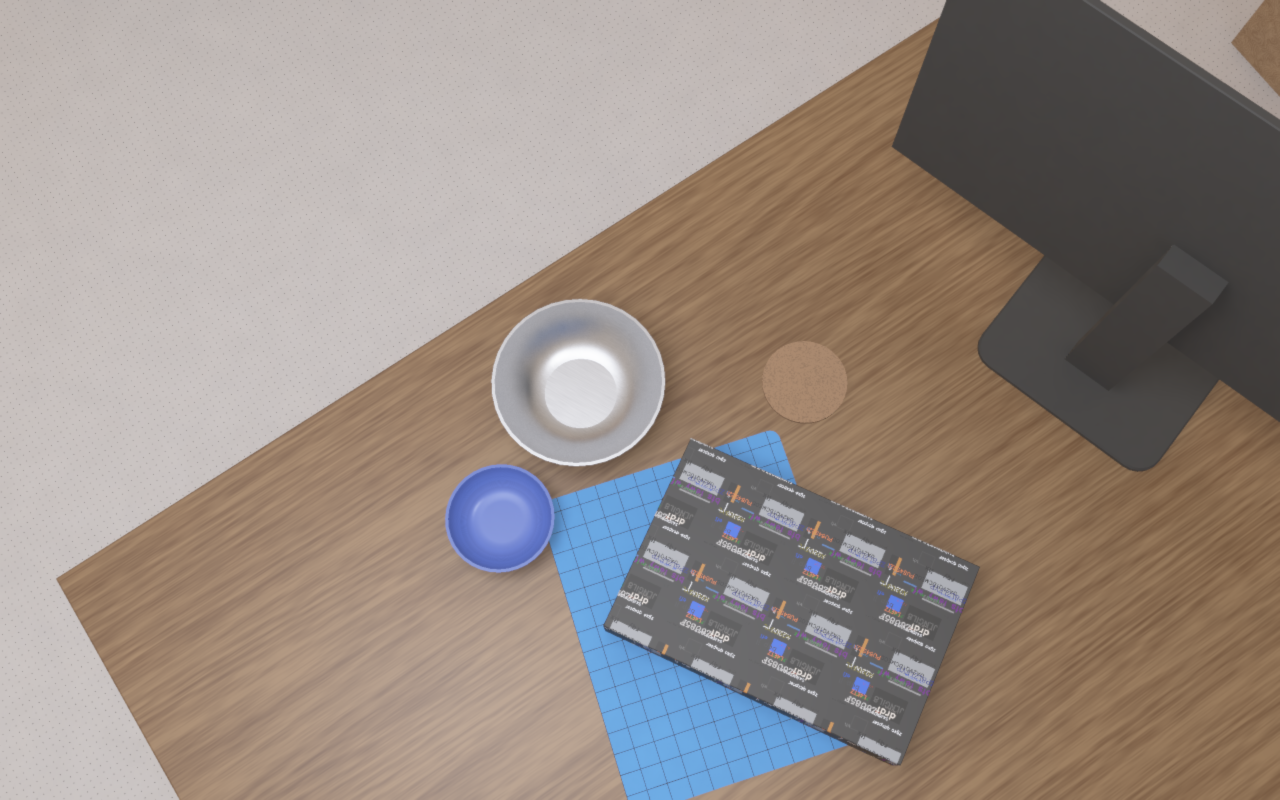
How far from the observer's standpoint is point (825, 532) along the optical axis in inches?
51.16

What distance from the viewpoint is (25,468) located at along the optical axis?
228.6 centimetres

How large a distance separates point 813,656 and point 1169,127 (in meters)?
0.571

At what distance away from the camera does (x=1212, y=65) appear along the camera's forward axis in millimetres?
2454

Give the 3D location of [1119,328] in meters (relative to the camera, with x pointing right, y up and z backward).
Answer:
(0.454, 0.068, -1.260)

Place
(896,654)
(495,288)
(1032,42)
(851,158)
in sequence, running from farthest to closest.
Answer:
1. (495,288)
2. (851,158)
3. (896,654)
4. (1032,42)

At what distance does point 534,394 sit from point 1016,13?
61.6 centimetres

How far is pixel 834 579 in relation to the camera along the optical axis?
50.68 inches

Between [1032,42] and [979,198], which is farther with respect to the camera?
[979,198]

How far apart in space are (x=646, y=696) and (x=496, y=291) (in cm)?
118.2

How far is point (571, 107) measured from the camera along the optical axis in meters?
2.451

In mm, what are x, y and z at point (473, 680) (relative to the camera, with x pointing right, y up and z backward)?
(-165, -279, -1322)

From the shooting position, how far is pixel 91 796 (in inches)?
84.29

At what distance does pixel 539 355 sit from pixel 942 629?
1.615ft

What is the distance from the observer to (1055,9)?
99.6cm

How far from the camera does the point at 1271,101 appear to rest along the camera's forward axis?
2.433 m

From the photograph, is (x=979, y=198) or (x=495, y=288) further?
(x=495, y=288)
